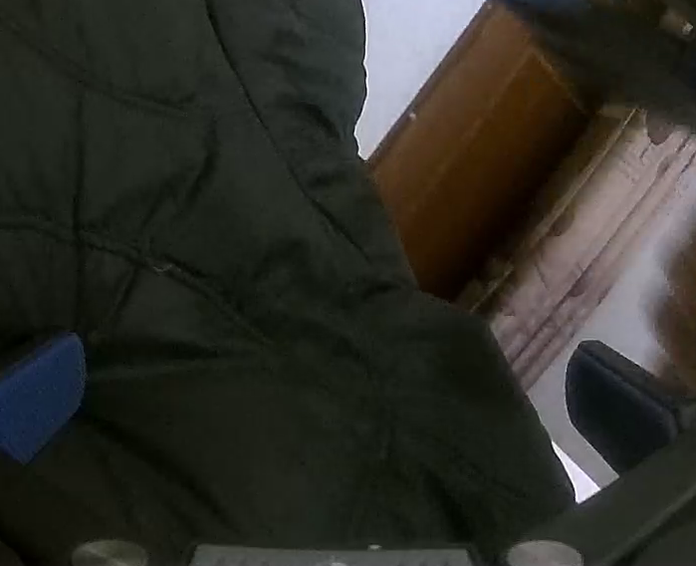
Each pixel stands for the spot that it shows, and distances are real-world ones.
Tell me the distance between pixel (469, 84) and pixel (614, 328). Answer: Roughly 2.7 feet.
Where along the depth axis is pixel (614, 328), counting from the camera? Answer: Roughly 5.3 feet.
quick q: pixel (529, 152) farther from cam than pixel (401, 180)? Answer: Yep.
How far into the scene is pixel (559, 287), counting from the camera? Answer: Roughly 4.7 feet.
Report the point-to-point distance between pixel (551, 244) and pixel (529, 152). Answer: Roughly 0.6 feet.
Relative to the camera, is pixel (469, 84) nearer than pixel (613, 120)? Answer: Yep.
